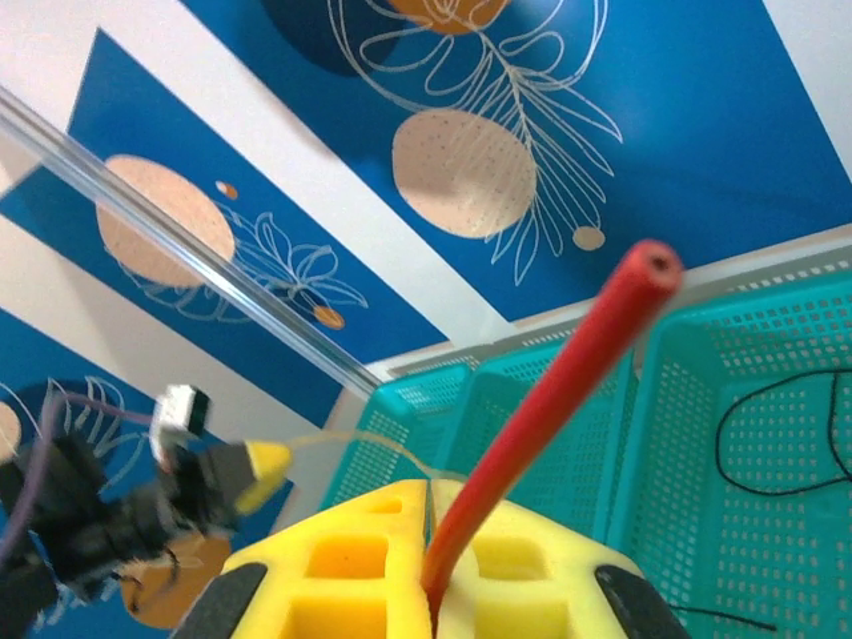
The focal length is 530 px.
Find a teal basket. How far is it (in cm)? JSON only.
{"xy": [726, 549], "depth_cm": 48.6}
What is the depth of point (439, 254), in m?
0.698
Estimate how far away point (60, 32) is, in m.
0.627
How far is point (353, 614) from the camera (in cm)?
6.1
